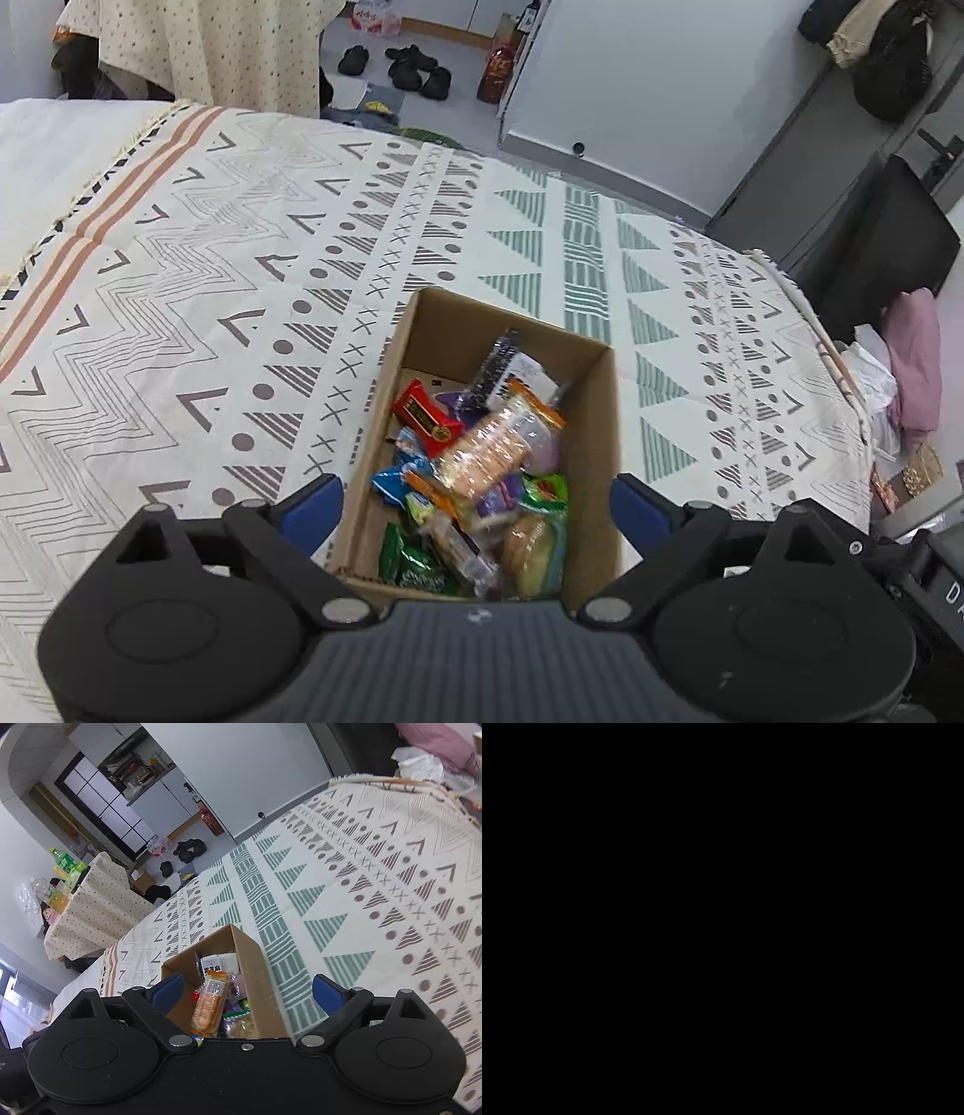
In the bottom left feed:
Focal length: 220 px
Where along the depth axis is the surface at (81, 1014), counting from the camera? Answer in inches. Estimated at 2.6 inches.
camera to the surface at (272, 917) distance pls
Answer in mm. Roughly 424 millimetres.
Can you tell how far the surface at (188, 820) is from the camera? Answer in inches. I'd say 97.2 inches.
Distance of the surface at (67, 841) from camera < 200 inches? yes
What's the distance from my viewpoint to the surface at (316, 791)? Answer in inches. The depth is 55.8 inches.
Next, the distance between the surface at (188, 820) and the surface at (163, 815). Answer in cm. 31.2 centimetres
